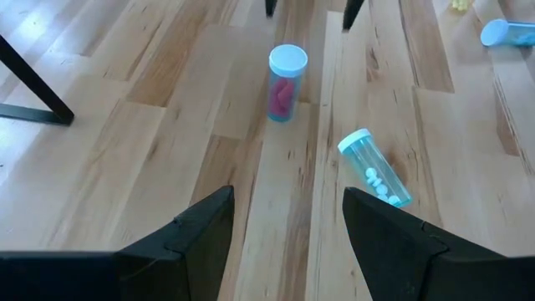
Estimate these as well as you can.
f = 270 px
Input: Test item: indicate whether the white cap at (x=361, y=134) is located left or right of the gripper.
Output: right
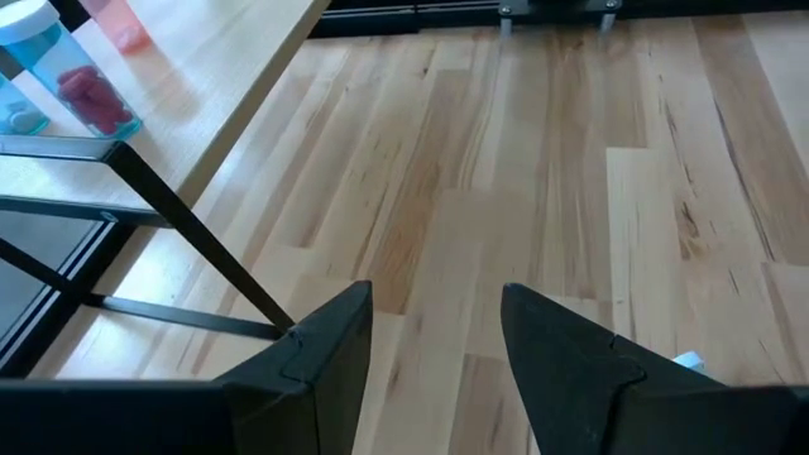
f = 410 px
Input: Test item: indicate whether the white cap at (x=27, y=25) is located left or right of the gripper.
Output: left
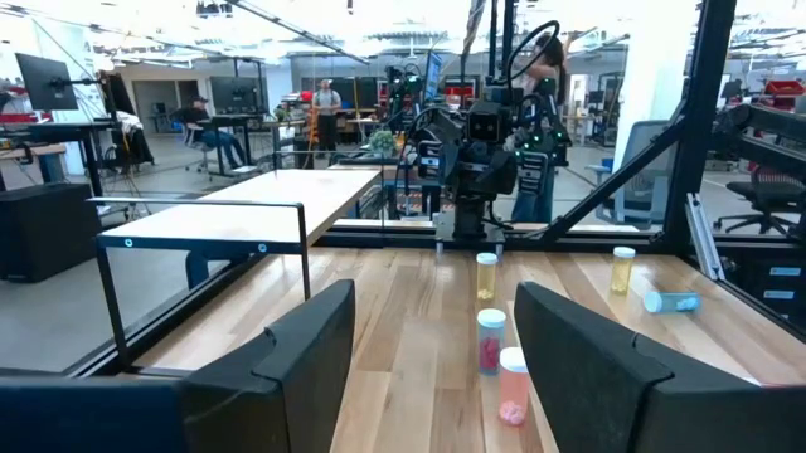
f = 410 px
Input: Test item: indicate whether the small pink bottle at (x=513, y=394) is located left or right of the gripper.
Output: right
